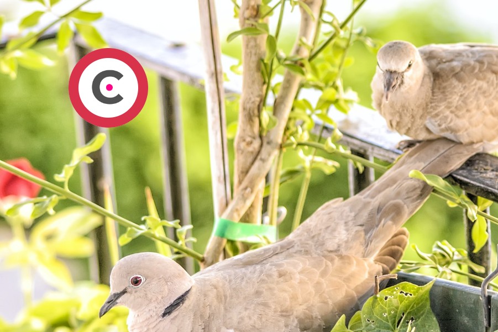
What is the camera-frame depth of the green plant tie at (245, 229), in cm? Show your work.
Edge pixels: (214, 227), (277, 236)
True size across the line of sight: about 3.8 cm
Size in the image = sqrt((277 - 214)^2 + (236 - 227)^2) = 64 px
Focal length: about 6570 px
Distance = focal length * true size / size in the image = 6570 * 3.8 / 64 = 390.1 cm
